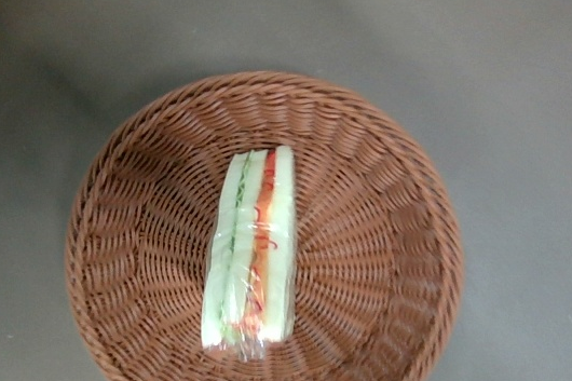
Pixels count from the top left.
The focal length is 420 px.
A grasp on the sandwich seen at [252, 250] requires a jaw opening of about 6 cm.
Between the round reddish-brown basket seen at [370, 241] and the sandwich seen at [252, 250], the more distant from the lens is the round reddish-brown basket.
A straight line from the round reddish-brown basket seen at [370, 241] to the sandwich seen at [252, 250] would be 12 cm long.
